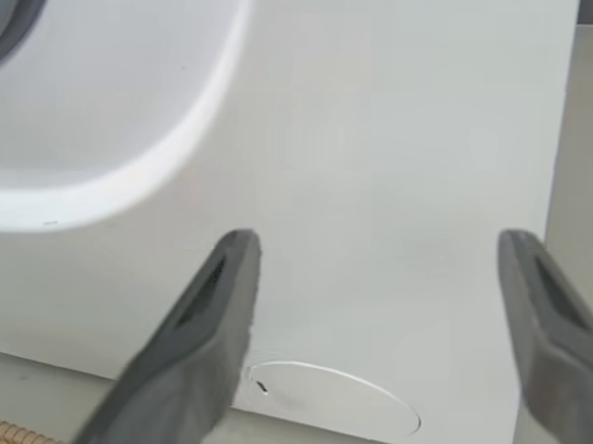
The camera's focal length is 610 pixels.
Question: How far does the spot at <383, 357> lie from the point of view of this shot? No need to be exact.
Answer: Around 0.31 meters.

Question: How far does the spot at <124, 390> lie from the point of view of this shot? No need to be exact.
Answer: Around 0.08 meters.

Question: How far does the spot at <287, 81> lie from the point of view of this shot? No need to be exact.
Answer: Around 0.18 meters.

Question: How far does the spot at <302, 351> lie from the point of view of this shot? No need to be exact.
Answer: Around 0.34 meters.

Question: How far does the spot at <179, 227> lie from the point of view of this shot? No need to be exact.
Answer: Around 0.27 meters.

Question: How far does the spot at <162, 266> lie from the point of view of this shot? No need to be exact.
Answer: Around 0.31 meters.

